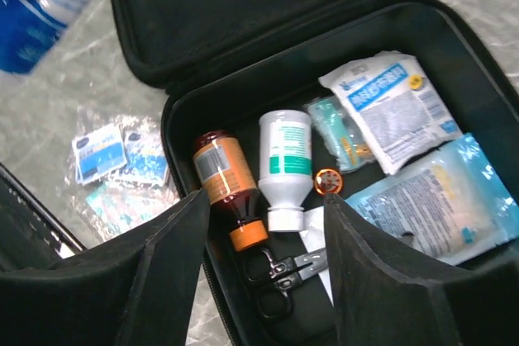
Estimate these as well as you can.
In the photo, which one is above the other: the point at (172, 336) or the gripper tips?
The gripper tips appear above the point at (172, 336) in the photo.
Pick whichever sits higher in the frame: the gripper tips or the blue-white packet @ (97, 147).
The blue-white packet @ (97, 147) is higher in the frame.
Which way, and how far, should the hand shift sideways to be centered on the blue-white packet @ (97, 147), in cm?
17.5cm left, more or less.
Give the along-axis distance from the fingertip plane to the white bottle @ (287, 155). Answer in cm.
10.5cm ahead.
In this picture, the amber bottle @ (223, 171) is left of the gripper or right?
Hmm, left.
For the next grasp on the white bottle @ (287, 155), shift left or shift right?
Should be right.
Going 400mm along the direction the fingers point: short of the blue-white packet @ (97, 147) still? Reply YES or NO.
NO
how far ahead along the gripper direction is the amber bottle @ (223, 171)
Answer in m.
0.095m along the approach axis.
